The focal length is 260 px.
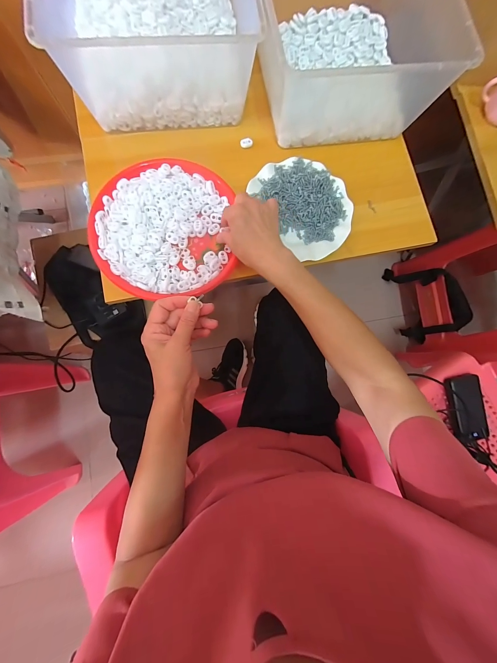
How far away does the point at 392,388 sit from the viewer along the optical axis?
11.82 inches

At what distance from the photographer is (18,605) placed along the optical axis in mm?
1239

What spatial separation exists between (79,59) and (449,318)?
3.357 feet

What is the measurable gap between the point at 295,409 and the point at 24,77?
0.986 meters

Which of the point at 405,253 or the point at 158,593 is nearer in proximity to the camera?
the point at 158,593

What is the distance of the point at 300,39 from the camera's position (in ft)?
1.549

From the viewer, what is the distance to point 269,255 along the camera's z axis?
0.340 metres

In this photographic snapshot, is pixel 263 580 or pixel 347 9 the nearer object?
pixel 263 580

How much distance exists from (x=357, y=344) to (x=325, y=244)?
20.3cm

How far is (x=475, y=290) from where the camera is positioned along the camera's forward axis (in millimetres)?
1017

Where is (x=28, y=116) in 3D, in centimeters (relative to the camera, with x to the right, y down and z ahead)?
(-58.8, -57.4, 68.6)

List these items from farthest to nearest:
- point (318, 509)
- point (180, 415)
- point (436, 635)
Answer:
1. point (180, 415)
2. point (318, 509)
3. point (436, 635)

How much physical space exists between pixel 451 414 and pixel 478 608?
1.907 feet

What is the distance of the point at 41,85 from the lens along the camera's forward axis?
64.5cm

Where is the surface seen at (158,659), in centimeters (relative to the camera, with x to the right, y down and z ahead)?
(-6.5, 23.4, 18.4)

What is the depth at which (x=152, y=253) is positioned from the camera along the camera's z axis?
0.411m

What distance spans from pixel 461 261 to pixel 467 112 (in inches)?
27.87

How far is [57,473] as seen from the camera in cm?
72.6

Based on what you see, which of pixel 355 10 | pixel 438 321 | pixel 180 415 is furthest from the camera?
pixel 438 321

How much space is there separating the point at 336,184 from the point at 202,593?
56.6 centimetres

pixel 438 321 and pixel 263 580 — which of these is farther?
pixel 438 321

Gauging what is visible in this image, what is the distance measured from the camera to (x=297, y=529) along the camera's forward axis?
0.245m

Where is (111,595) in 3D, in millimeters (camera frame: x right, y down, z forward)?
(-133, 258, 251)
